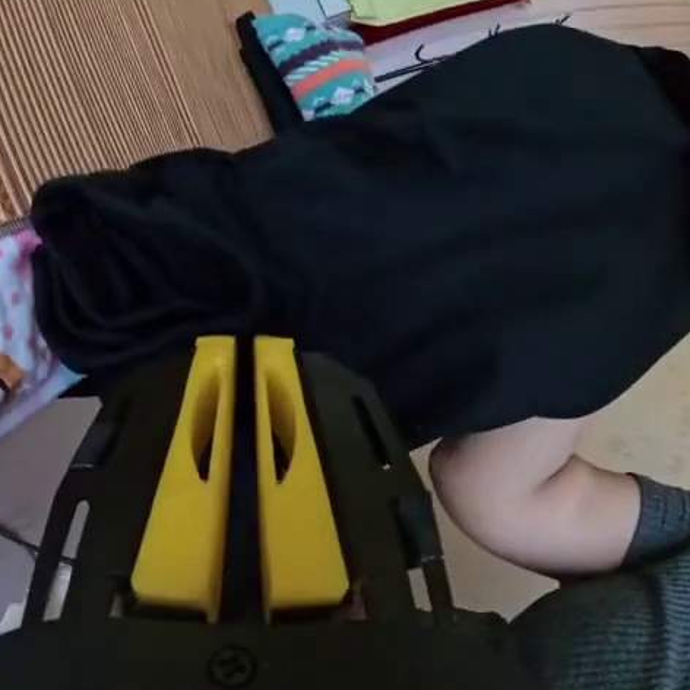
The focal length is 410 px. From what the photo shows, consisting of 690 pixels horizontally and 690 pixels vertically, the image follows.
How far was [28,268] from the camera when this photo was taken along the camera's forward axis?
0.190m

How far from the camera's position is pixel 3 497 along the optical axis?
22.81 inches

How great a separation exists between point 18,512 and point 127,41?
83.2cm

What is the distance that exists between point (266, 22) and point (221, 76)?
0.156m

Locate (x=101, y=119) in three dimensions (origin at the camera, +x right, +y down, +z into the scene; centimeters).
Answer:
(-18.7, -18.7, 26.3)

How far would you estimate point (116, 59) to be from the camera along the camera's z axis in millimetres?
289

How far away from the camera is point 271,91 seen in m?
0.606

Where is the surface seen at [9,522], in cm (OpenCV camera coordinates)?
(-63.4, 35.8, 57.8)

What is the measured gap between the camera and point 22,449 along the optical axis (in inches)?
25.21

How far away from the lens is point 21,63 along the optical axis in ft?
0.589

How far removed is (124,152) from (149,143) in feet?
0.158

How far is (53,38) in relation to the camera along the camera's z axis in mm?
206

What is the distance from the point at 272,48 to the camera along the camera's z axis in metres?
0.561

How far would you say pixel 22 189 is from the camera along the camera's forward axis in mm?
186

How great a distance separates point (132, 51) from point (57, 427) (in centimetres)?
75.1

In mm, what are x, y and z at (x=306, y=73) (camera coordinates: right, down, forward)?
(-42, -430, 575)
